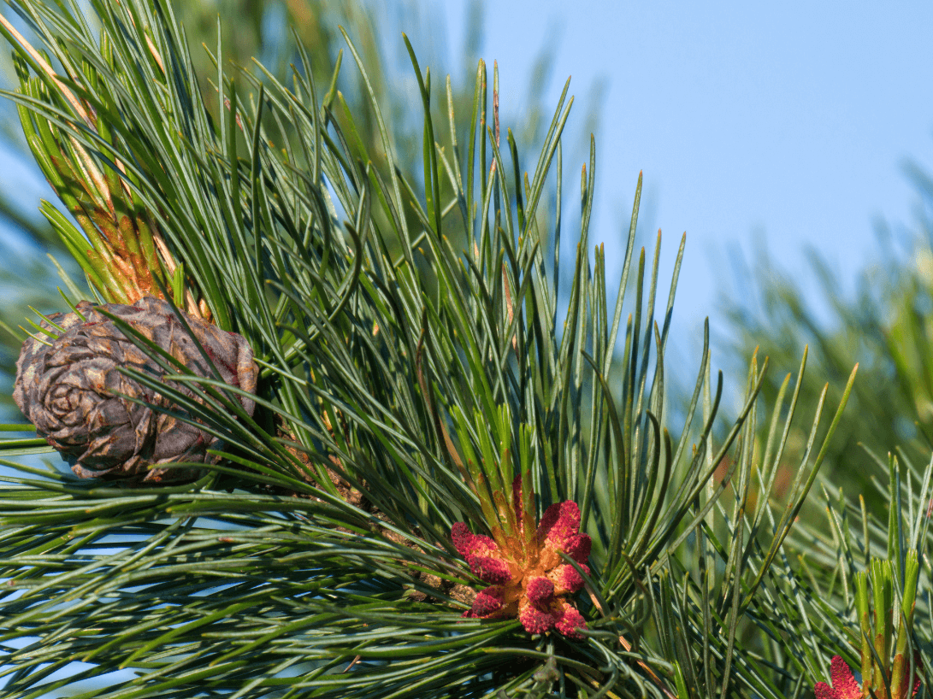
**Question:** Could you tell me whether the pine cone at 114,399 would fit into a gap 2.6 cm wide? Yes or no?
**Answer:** No.

